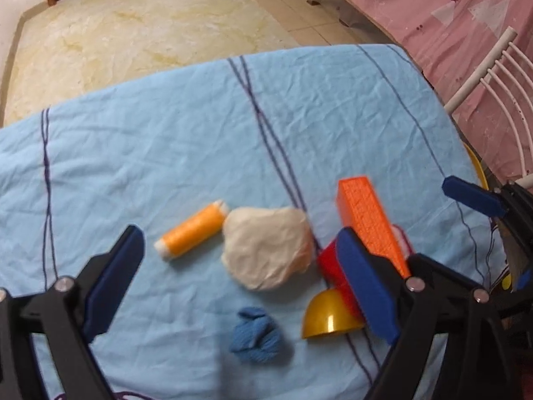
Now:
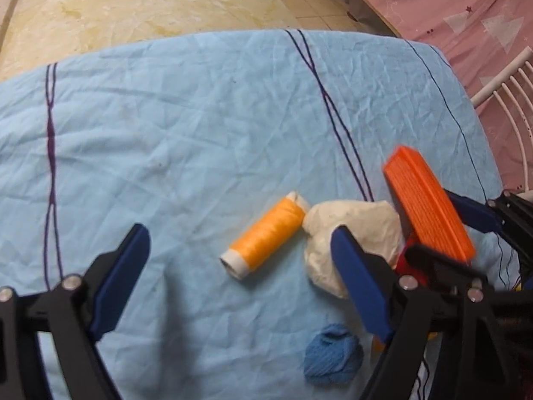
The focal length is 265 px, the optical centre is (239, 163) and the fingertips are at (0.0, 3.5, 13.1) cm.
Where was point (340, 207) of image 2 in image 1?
[242, 215]
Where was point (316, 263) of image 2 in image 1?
[225, 260]
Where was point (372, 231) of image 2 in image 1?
[270, 235]
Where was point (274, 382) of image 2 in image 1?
[211, 357]
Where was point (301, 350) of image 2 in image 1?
[231, 330]
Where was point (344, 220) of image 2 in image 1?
[243, 226]
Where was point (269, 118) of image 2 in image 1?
[205, 139]
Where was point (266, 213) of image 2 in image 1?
[194, 215]
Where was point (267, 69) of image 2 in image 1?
[206, 97]
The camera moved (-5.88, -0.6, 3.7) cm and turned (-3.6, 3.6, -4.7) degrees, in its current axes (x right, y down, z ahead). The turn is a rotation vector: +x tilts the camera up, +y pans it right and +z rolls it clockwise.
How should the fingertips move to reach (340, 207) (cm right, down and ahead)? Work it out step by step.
In image 1: (242, 215)
Lens distortion: small
Without the rotation = (242, 215) rotated by (3.6, -3.6, 4.7) degrees = (222, 197)
Shift in x = 222 − 340 = -118 px
Pixels from centre = 222 − 239 = -17 px
Depth = (focal length × move right − pixels from centre × move ahead) ÷ shift = (265 × (-5.88) − (-17) × 3.7) ÷ (-118) = (-1558.2 − (-62.9)) ÷ (-118) = -1495.3 ÷ (-118) = 12.7 cm
Right of the camera ≈ 5.2 cm
Down from the camera ≈ 2.3 cm
From the fingertips = (right, down, depth) − fingertips = (5.2, 2.3, 12.7) − (0.0, 3.5, 13.1) = (5.2, -1.2, -0.4) cm
Between the fingers? no
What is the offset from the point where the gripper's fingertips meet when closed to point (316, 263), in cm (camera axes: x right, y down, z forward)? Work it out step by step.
In image 1: (225, 260)
Lens distortion: small
Without the rotation = (225, 260) rotated by (3.6, -3.6, 4.7) degrees = (202, 240)
Shift in x = 202 − 316 = -114 px
Pixels from centre = 202 − 239 = -37 px
Depth = (focal length × move right − pixels from centre × move ahead) ÷ shift = (265 × (-5.88) − (-37) × 3.7) ÷ (-114) = (-1558.2 − (-136.9)) ÷ (-114) = -1421.3 ÷ (-114) = 12.5 cm
Right of the camera ≈ 3.9 cm
Down from the camera ≈ 5.2 cm
From the fingertips = (right, down, depth) − fingertips = (3.9, 5.2, 12.5) − (0.0, 3.5, 13.1) = (3.9, 1.7, -0.6) cm
Between the fingers? maybe
